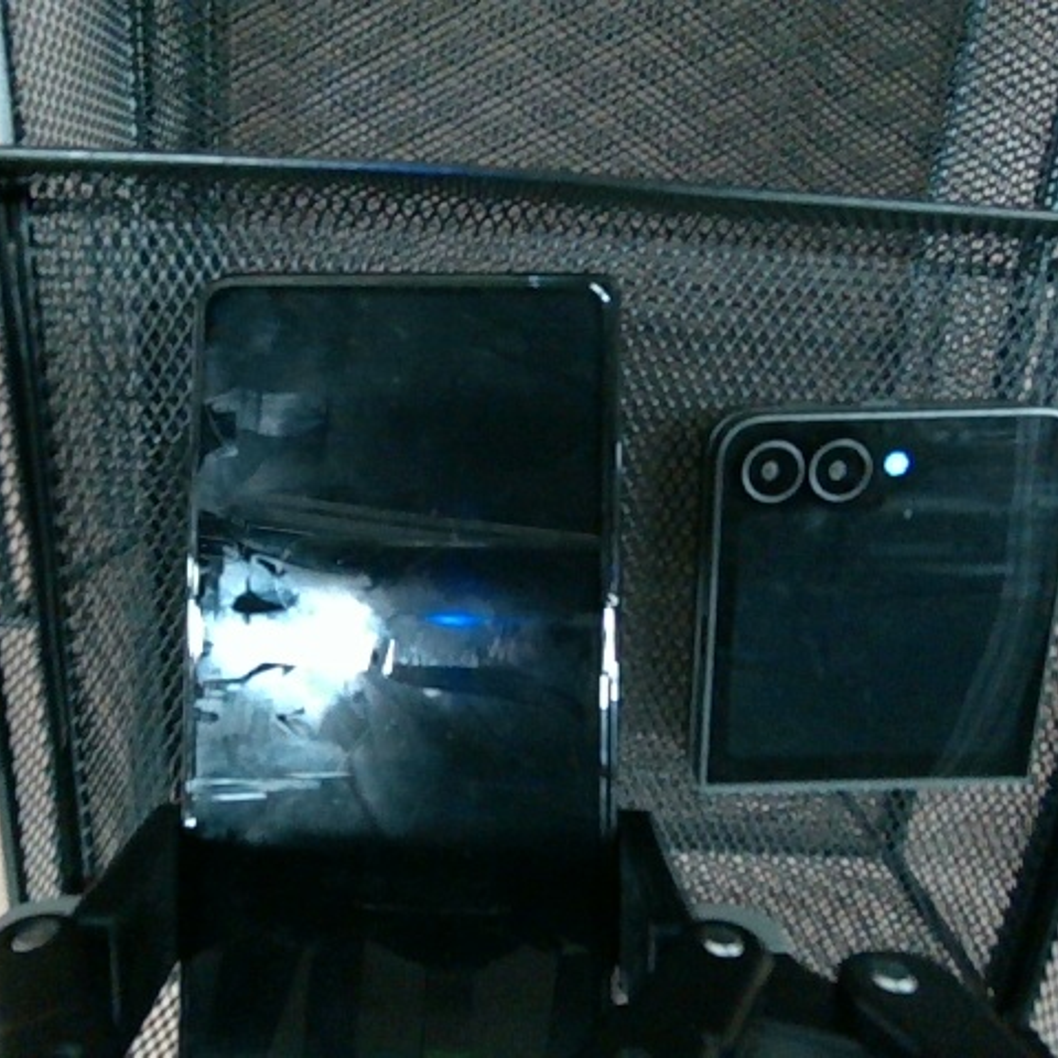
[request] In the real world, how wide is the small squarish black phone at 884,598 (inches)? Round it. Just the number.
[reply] 3
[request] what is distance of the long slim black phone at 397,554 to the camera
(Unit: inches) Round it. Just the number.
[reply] 6
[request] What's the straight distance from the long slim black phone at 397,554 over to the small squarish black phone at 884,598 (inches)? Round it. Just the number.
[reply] 4
